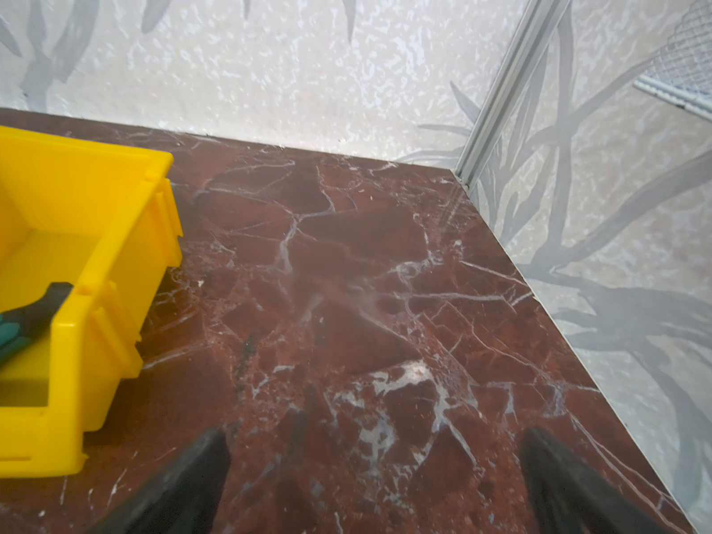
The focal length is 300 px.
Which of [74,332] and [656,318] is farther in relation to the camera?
[656,318]

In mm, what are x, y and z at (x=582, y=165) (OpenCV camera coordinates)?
(276, -115, 347)

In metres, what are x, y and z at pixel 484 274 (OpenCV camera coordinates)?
(0.148, 0.008, 0.336)

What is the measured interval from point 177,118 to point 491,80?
1.518ft

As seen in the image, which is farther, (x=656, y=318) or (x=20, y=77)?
(x=20, y=77)

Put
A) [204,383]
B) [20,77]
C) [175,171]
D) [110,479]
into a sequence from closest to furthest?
[110,479]
[204,383]
[175,171]
[20,77]

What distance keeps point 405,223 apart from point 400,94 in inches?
8.19

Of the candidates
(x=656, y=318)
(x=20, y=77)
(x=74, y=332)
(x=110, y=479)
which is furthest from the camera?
(x=20, y=77)

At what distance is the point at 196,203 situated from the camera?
0.32 m

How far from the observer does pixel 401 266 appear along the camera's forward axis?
0.32m

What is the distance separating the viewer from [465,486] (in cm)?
18.9

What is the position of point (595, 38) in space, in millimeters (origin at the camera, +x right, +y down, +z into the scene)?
(282, -250, 336)

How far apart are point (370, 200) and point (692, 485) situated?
0.41 m

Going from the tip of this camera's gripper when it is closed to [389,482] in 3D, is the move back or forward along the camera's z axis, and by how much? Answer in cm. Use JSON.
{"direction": "forward", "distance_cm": 8.9}

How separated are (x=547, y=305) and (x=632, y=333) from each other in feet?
0.33

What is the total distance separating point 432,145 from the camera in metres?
0.51

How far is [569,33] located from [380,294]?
399 mm

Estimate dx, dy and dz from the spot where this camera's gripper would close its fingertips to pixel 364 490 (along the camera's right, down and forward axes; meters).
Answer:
(-0.001, 0.074, 0.084)

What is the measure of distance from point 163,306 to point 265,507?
0.497 feet

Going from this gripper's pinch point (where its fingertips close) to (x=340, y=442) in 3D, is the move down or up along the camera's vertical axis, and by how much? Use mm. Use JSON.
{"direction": "down", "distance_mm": 55}

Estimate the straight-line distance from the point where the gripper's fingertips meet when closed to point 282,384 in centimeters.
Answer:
13.4

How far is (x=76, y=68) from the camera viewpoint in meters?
0.37

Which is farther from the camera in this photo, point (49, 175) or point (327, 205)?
point (327, 205)

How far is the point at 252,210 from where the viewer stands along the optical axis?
1.085 feet

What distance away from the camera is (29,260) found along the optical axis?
9.31 inches

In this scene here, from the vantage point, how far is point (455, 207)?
42.2 centimetres

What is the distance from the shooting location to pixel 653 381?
272 mm
